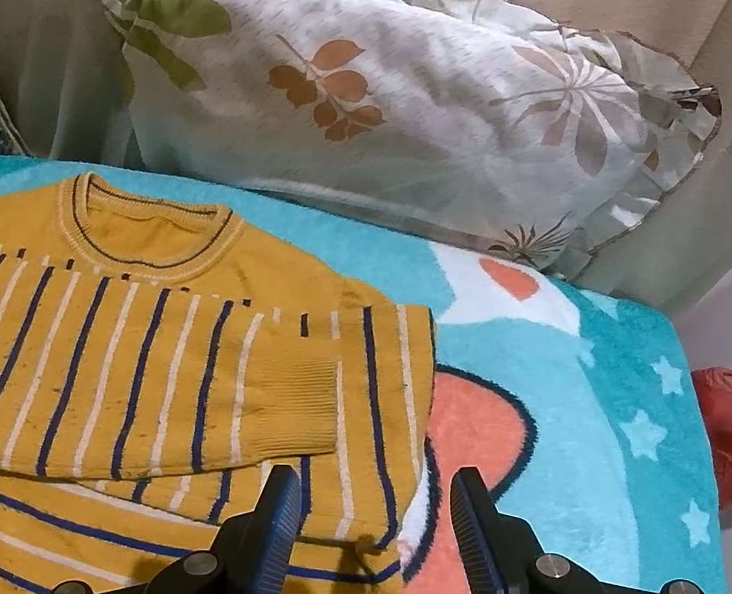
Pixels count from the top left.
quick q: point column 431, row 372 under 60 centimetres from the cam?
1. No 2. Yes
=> 2
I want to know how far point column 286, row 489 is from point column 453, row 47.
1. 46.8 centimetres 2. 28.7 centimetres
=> 2
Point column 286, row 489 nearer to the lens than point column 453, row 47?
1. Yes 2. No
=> 1
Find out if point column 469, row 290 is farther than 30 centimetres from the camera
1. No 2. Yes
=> 2
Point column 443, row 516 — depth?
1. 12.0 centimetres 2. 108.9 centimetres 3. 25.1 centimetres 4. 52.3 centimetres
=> 3
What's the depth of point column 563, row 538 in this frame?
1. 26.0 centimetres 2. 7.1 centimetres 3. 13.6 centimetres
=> 1
